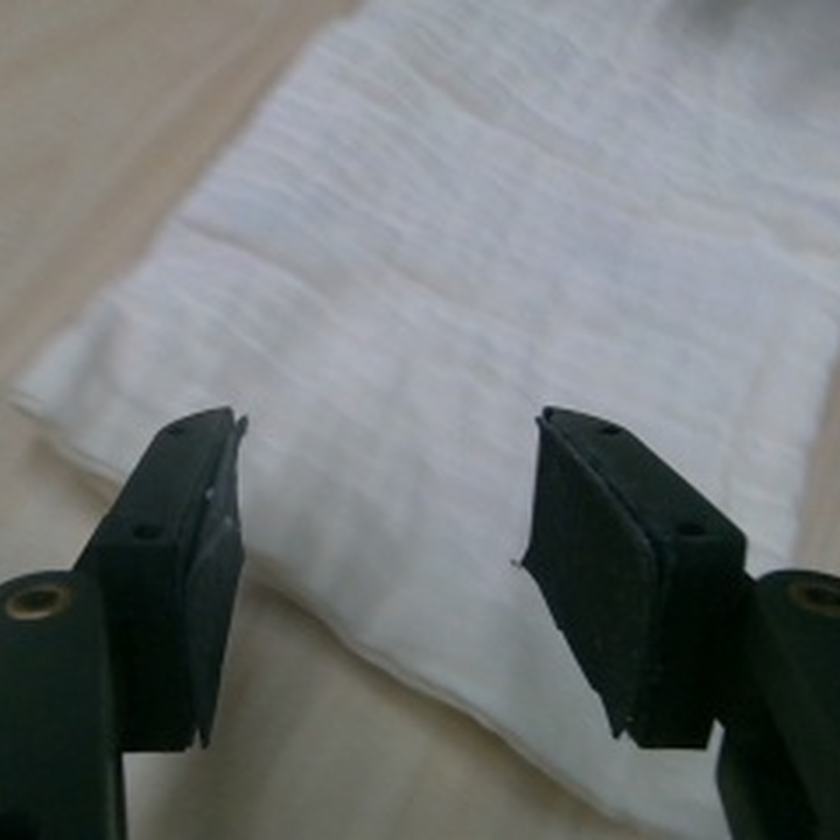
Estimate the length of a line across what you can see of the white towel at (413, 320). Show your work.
Actual size ≈ 15.3 cm
Opposite edges: (153, 255), (818, 423)
Size in the image = sqrt((818 - 153)^2 + (423 - 255)^2) = 686 px
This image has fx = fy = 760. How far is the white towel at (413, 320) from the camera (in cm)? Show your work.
Distance from the camera = focal length * actual size / size in the image = 760 * 15.3 / 686 = 17.0 cm
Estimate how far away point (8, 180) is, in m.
0.170
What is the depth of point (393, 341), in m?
0.164
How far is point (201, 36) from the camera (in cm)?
20.1
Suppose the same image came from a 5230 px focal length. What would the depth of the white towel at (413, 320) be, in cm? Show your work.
Distance from the camera = focal length * actual size / size in the image = 5230 * 15.3 / 686 = 116.6 cm
